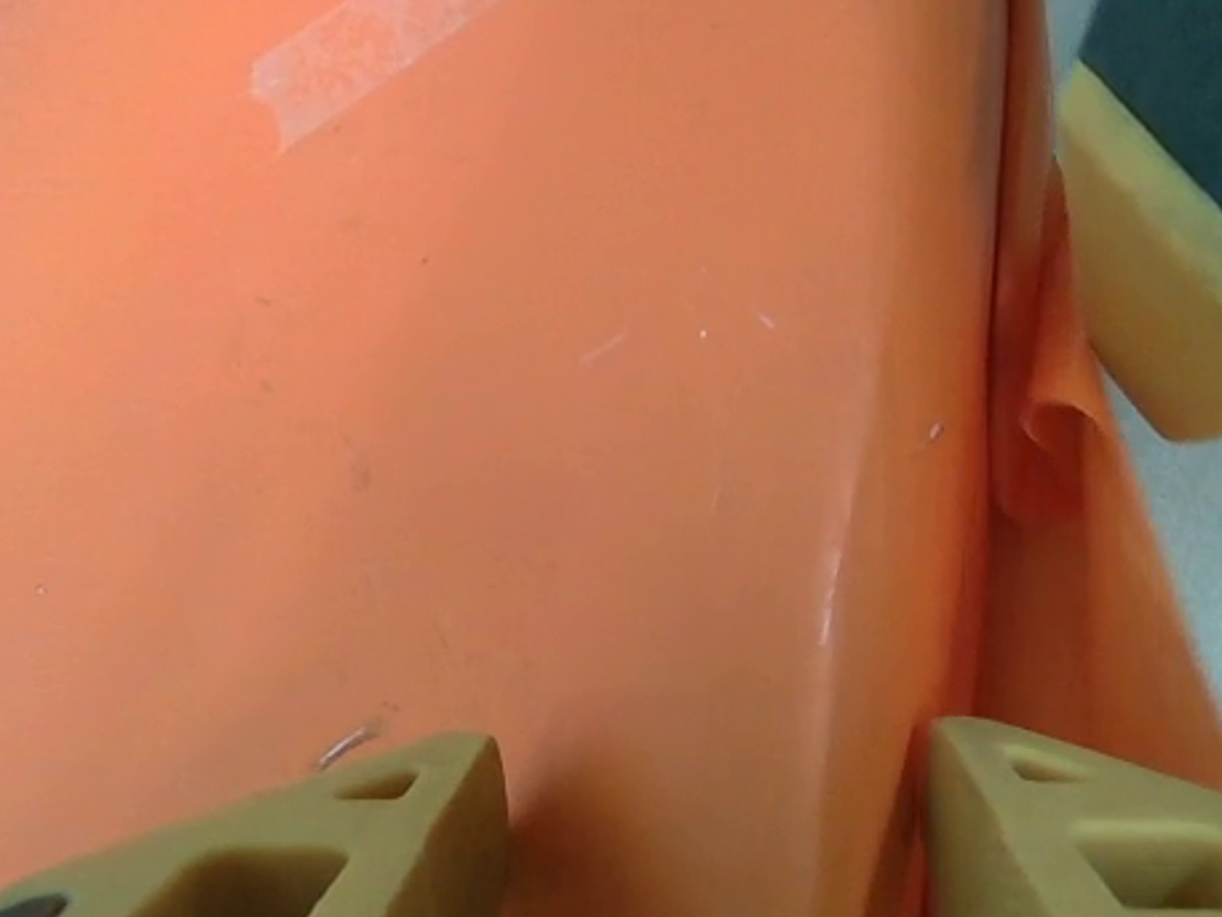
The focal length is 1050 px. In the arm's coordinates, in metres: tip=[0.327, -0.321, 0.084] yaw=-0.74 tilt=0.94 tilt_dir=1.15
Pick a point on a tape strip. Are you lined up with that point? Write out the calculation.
Tape strip: at (402, 14)
Spot straight below the gripper: (707, 769)
Error right in the image ≈ -0.042 m
Error up in the image ≈ 0.097 m
Image right, in the arm's axes = (cos(yaw), sin(yaw)) = (cos(-0.74), sin(-0.74)) = (0.738, -0.674)
Image up, in the arm's axes = (-sin(yaw), cos(yaw)) = (0.674, 0.738)
Move = error right × image right + error up × image up = -0.042 × (0.738, -0.674) + 0.097 × (0.674, 0.738) = (0.034, 0.100) m
Goal = tip + move = (0.327, -0.321) + (0.034, 0.100) = (0.361, -0.221) m
Distance to move = √(0.034² + 0.100²) = 0.106 m
Lined up (within 0.02 m)? 0.106 ≥ 0.02, so no
